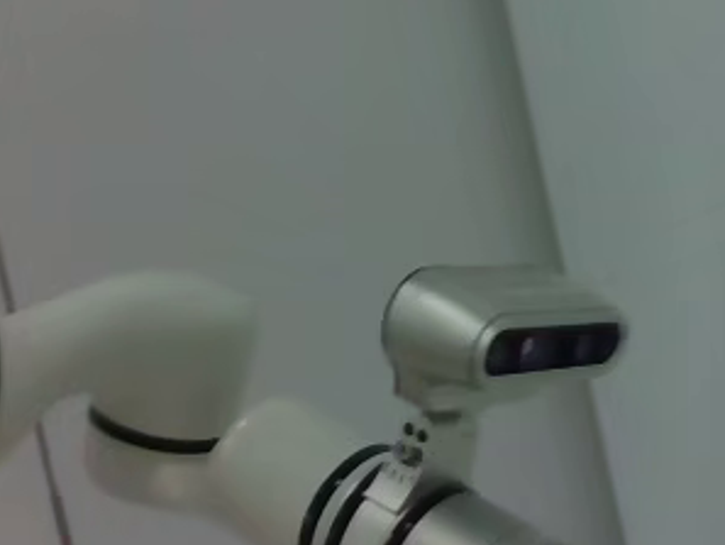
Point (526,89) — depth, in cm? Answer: 103.3 cm.
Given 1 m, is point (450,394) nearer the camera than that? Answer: Yes.
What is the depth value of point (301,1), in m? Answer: 0.988 m.
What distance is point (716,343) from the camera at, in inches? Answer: 35.6 in.
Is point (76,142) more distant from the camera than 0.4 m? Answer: Yes.
